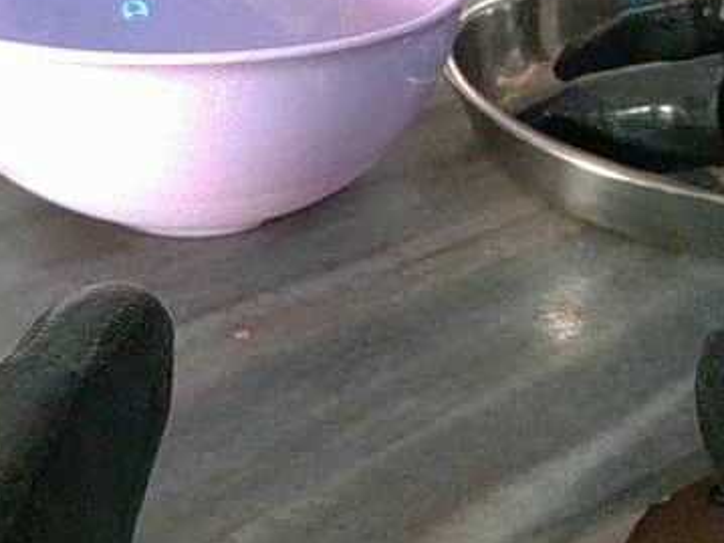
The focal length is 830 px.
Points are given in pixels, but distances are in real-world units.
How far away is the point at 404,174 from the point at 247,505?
0.120 m

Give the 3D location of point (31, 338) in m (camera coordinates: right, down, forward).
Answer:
(-0.034, 0.007, 0.084)

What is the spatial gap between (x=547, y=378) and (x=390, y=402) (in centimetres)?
3.5

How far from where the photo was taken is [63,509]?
68 millimetres

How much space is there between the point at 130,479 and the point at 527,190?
0.549 ft

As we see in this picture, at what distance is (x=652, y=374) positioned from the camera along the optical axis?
175 mm

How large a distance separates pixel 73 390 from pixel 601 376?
12.7 cm

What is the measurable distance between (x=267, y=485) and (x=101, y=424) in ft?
0.241

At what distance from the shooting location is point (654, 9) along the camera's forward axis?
246 mm

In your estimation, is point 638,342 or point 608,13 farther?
point 608,13

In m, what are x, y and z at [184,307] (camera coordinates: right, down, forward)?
(-0.040, 0.008, 0.184)

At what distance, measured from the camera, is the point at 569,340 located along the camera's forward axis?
183 mm

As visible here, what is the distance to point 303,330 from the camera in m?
0.180

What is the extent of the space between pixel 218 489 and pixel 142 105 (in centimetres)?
7.2

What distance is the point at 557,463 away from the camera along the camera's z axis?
15.5 centimetres

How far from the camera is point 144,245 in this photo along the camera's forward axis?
20.3 centimetres

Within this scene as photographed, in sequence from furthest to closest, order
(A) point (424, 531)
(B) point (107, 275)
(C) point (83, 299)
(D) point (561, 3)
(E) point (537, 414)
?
1. (D) point (561, 3)
2. (B) point (107, 275)
3. (E) point (537, 414)
4. (A) point (424, 531)
5. (C) point (83, 299)

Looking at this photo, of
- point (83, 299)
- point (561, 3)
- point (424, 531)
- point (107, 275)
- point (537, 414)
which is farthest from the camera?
point (561, 3)

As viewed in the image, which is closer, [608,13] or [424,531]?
[424,531]

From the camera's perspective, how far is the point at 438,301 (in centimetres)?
19.1

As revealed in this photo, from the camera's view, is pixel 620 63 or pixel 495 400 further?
pixel 620 63

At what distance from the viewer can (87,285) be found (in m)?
0.188

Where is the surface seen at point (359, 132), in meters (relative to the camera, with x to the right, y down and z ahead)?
(0.000, -0.031, 0.182)
